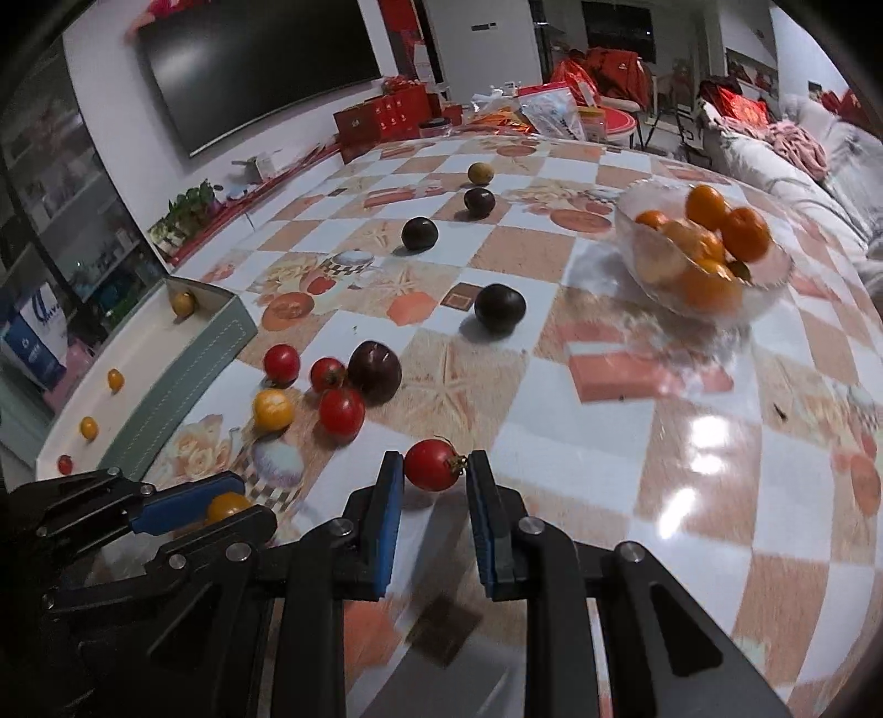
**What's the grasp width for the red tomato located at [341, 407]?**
0.021 metres.

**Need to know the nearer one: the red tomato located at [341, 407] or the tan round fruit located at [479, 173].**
The red tomato.

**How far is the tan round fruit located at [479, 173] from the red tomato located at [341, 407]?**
0.280 metres.

